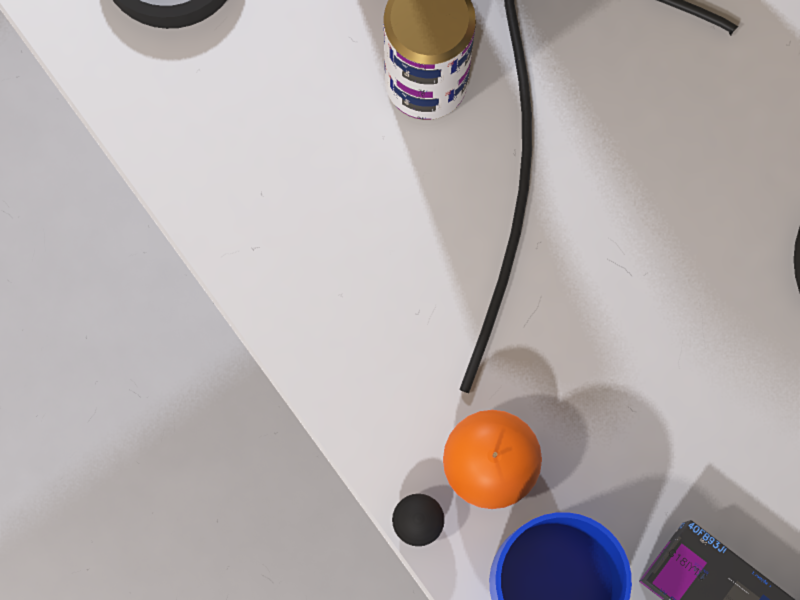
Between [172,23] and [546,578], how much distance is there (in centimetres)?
42.2

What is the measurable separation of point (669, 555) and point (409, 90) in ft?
1.049

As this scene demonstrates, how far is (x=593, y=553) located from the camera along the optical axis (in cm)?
118.6

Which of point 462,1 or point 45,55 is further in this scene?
point 45,55

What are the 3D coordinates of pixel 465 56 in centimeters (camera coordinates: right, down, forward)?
(3.8, -14.2, 112.7)

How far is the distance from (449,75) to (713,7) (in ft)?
0.693

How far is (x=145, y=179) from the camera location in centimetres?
122.7

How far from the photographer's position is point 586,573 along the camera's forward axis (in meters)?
1.184

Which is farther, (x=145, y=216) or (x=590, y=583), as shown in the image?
(x=145, y=216)

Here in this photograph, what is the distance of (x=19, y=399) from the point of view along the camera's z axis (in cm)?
181.1

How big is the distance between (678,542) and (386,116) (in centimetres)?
32.5

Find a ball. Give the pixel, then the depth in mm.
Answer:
(418, 520), 1161 mm

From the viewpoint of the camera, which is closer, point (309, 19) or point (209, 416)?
point (309, 19)

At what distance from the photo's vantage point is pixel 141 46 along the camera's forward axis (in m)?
1.242

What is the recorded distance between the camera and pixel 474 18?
1.109 m

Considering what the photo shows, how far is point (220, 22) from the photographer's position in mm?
1244

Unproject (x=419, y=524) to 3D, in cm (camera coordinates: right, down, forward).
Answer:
(1.2, 13.5, 116.1)

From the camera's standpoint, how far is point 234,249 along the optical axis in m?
1.220
